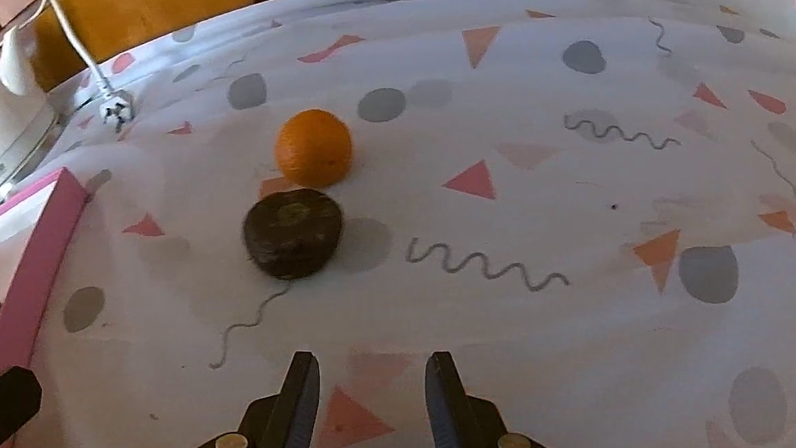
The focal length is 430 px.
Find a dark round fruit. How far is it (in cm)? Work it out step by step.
Pixel: (290, 234)
Edge pixels: (244, 242), (342, 227)
Size in the image = √((342 - 244)² + (242 - 227)²) = 99 px
True size ≈ 4.2 cm
Depth = focal length × true size / size in the image = 430 × 4.2 / 99 = 18.2 cm
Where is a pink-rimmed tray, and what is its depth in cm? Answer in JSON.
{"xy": [45, 209], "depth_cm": 21.6}
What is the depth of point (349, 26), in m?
0.32
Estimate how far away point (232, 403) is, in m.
0.15
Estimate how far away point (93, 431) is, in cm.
14.6
